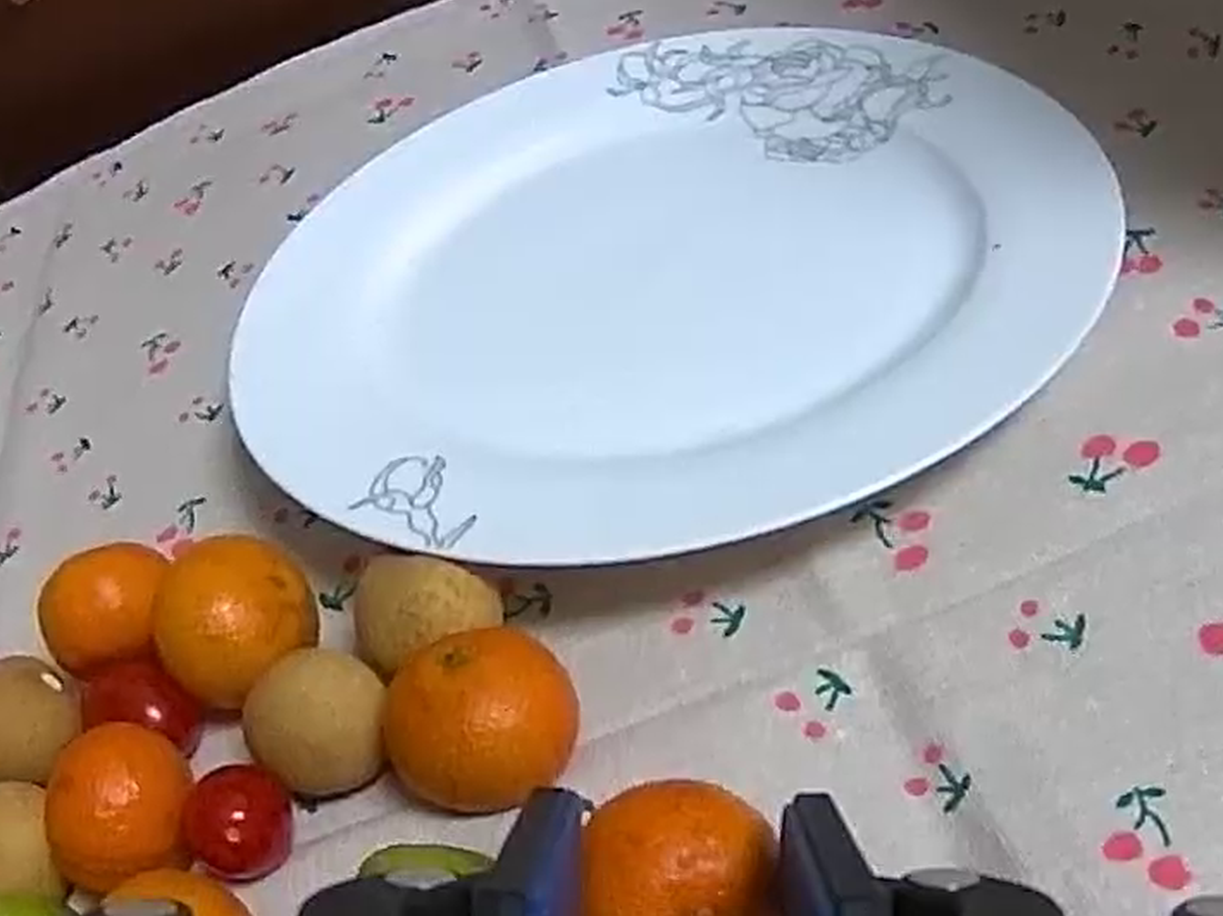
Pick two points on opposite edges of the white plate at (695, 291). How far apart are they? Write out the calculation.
Physical size ≈ 20.0 cm
Edges: (229, 399), (1119, 193)
Size in the image = sqrt((1119 - 229)^2 + (399 - 193)^2) = 914 px
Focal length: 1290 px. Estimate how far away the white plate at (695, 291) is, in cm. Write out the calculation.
Distance from the camera = focal length * physical size / size in the image = 1290 * 20.0 / 914 = 28.2 cm
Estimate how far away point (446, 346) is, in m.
0.29
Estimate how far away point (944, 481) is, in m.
0.23
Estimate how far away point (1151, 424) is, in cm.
22.7
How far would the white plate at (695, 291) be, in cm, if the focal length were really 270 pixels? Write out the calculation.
Distance from the camera = focal length * physical size / size in the image = 270 * 20.0 / 914 = 5.9 cm
